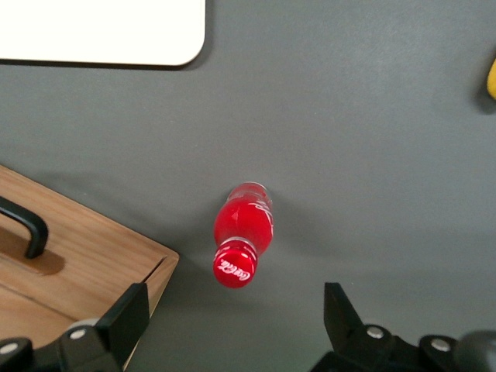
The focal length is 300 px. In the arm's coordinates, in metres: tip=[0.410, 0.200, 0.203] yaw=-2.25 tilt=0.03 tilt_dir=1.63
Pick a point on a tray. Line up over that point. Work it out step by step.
Tray: pixel (100, 32)
Going straight down, the gripper lands at: (236, 267)
Offset right in the image ≈ -0.163 m
Offset up in the image ≈ 0.203 m
Image right, in the arm's axes = (cos(yaw), sin(yaw)) = (cos(-2.25), sin(-2.25)) = (-0.628, -0.778)
Image up, in the arm's axes = (-sin(yaw), cos(yaw)) = (0.778, -0.628)
Move = offset right × image right + offset up × image up = -0.163 × (-0.628, -0.778) + 0.203 × (0.778, -0.628) = (0.260, -0.001) m
Goal = tip + move = (0.410, 0.200) + (0.260, -0.001) = (0.670, 0.199) m
Length of the move = √(0.260² + (-0.001)²) = 0.260 m
Already lined up (within 0.02 m)? 0.260 ≥ 0.02, so no
